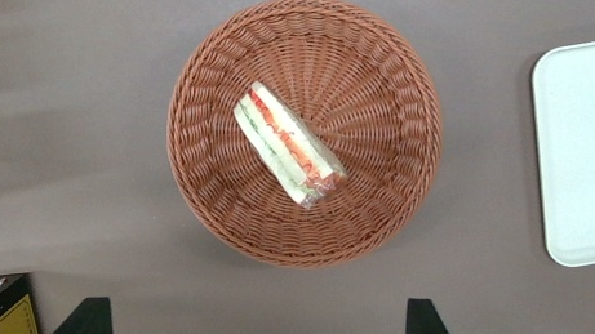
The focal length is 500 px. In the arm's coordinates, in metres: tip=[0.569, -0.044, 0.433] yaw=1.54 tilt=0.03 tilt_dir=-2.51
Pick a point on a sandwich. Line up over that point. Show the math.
Sandwich: at (288, 145)
Where the gripper would land: (292, 153)
Error right in the picture ≈ -0.004 m
Error up in the picture ≈ 0.007 m
Picture right, in the arm's axes = (cos(yaw), sin(yaw)) = (cos(1.54), sin(1.54)) = (0.031, 1.000)
Picture up, in the arm's axes = (-sin(yaw), cos(yaw)) = (-1.000, 0.031)
Move = error right · picture right + error up · picture up = -0.004 · (0.031, 1.000) + 0.007 · (-1.000, 0.031) = (-0.007, -0.004) m
Goal = tip + move = (0.569, -0.044) + (-0.007, -0.004) = (0.562, -0.048) m
Length of the move = √((-0.007)² + (-0.004)²) = 0.008 m
Lined up before moving (within 0.02 m)? 0.008 < 0.02, so yes
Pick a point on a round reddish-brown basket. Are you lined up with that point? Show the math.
Round reddish-brown basket: at (374, 88)
Where the gripper would land: (292, 153)
Error right in the picture ≈ 0.090 m
Error up in the picture ≈ 0.059 m
Picture right, in the arm's axes = (cos(yaw), sin(yaw)) = (cos(1.54), sin(1.54)) = (0.031, 1.000)
Picture up, in the arm's axes = (-sin(yaw), cos(yaw)) = (-1.000, 0.031)
Move = error right · picture right + error up · picture up = 0.090 · (0.031, 1.000) + 0.059 · (-1.000, 0.031) = (-0.056, 0.092) m
Goal = tip + move = (0.569, -0.044) + (-0.056, 0.092) = (0.513, 0.048) m
Length of the move = √((-0.056)² + 0.092²) = 0.108 m
Lined up (within 0.02 m)? 0.108 ≥ 0.02, so no
